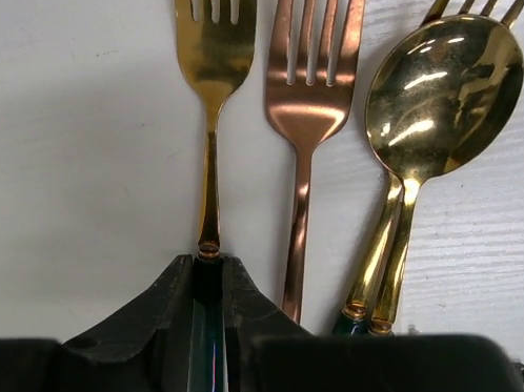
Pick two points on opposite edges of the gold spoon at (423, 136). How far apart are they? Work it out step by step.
Physical size ≈ 3.6 cm
Edge pixels: (366, 105), (467, 161)
Apparent size = sqrt((467 - 366)^2 + (161 - 105)^2) = 115 px
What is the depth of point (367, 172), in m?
0.135
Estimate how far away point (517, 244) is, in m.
0.138
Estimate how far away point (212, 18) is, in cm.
12.2
